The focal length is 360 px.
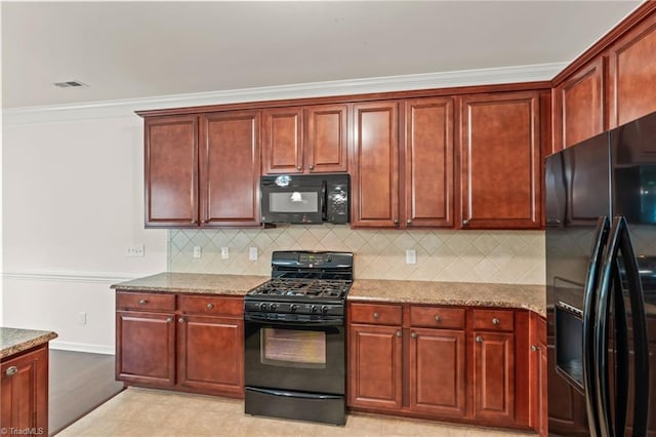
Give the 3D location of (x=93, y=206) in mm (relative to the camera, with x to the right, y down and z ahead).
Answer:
(-2510, -126, 3887)

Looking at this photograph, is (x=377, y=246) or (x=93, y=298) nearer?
(x=377, y=246)

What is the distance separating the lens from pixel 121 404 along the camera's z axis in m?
2.86

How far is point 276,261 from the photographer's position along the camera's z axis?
3.35m

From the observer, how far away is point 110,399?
2941 mm

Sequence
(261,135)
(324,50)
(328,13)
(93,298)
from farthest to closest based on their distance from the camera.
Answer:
(93,298) > (261,135) > (324,50) > (328,13)

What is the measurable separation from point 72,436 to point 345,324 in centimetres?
198

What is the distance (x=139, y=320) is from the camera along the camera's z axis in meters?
2.99

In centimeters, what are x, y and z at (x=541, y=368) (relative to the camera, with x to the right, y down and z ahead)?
(133, 94, 226)

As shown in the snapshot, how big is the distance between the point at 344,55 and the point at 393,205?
118 cm

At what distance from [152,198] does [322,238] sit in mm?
1590

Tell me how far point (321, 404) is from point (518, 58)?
2.97 metres

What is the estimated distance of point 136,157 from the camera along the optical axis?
378cm

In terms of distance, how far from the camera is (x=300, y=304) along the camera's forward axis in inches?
102

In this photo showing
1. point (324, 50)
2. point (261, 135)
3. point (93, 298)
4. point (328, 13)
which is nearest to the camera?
point (328, 13)

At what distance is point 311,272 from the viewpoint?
326 centimetres

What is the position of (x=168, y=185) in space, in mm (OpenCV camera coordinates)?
(-1429, -299, 3252)

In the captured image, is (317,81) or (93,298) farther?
(93,298)

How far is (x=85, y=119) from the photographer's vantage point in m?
3.91

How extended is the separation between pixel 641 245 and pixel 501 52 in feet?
6.75

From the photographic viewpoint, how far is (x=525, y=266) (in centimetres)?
301

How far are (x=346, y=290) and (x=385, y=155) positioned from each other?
111 cm

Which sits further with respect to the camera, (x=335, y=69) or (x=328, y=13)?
(x=335, y=69)
